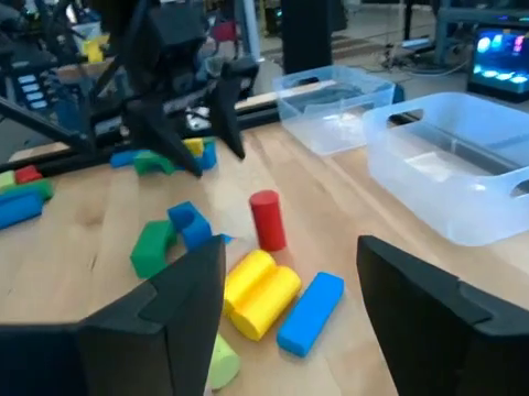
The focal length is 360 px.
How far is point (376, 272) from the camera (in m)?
0.093
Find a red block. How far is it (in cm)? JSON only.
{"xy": [29, 175], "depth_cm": 58.9}
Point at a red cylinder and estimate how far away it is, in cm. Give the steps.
Location: (263, 201)
Edges: (262, 190), (272, 250)
Size in pixels = sqrt((272 - 262)^2 + (250 - 190)^2) = 61 px
Real size: about 6.4 cm
Depth = focal length * real size / size in pixels = 360 * 6.4 / 61 = 37.8 cm
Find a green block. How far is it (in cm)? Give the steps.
Location: (159, 235)
Edges: (142, 277), (164, 220)
Size in pixels = sqrt((164 - 142)^2 + (277 - 220)^2) = 61 px
Real size: about 6.6 cm
Depth = focal length * real size / size in pixels = 360 * 6.6 / 61 = 39.0 cm
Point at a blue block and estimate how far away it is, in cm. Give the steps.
Location: (298, 333)
Edges: (297, 304), (325, 321)
Size in pixels = sqrt((325 - 297)^2 + (321 - 304)^2) = 33 px
Real size: about 2.6 cm
Depth = focal length * real size / size in pixels = 360 * 2.6 / 33 = 28.4 cm
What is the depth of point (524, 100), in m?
2.792
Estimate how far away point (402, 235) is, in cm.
36.6
